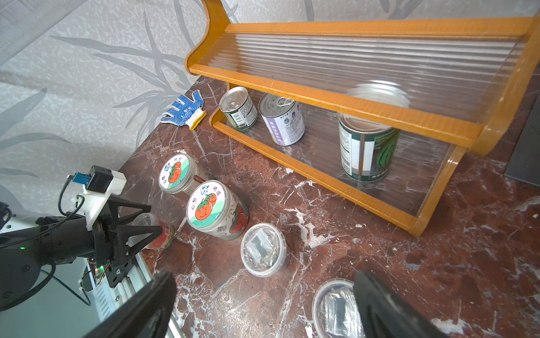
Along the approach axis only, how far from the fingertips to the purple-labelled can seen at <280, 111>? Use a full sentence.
Along the tool axis, the purple-labelled can seen at <280, 111> sits beyond the tool tip by 28.8 cm.
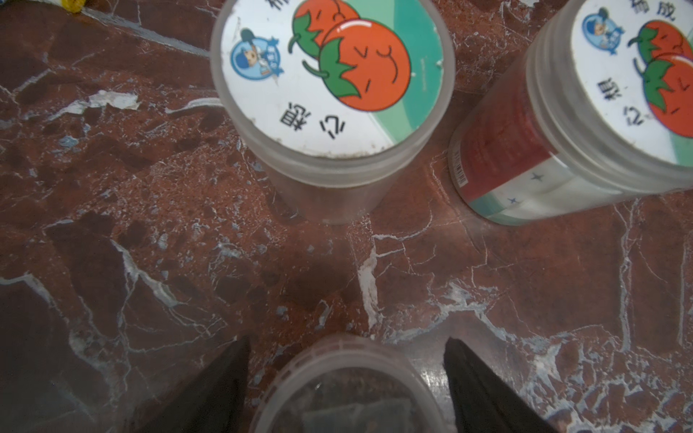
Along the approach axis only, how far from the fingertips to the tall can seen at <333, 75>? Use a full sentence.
Along the tool axis, the tall can seen at <333, 75> sits beyond the tool tip by 2.8 cm.
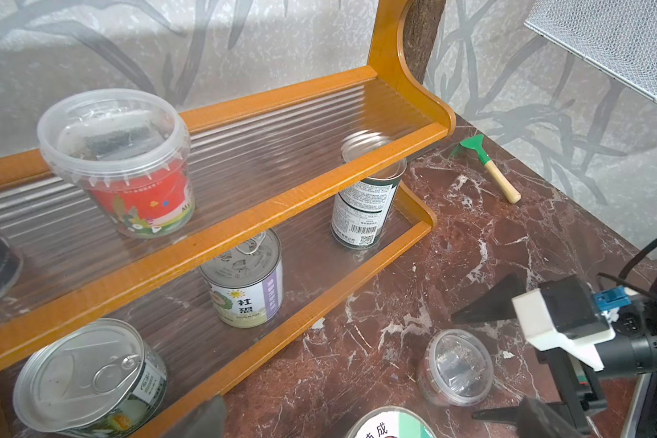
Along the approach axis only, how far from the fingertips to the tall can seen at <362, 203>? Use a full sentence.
Along the tool axis, the tall can seen at <362, 203> sits beyond the tool tip by 26.6 cm.
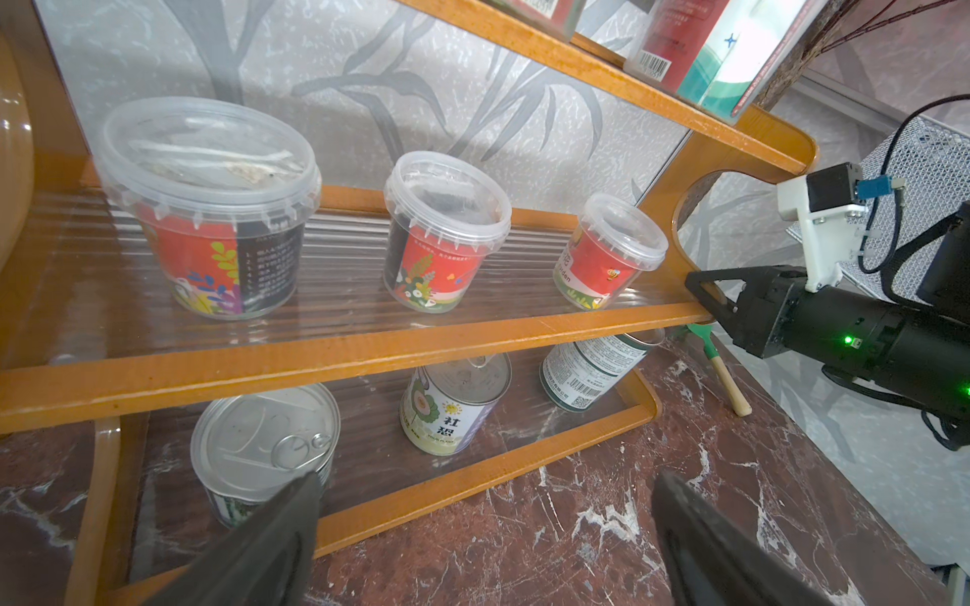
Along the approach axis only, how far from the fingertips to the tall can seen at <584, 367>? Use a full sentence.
Along the tool axis, the tall can seen at <584, 367> sits beyond the tool tip by 22.6 cm.
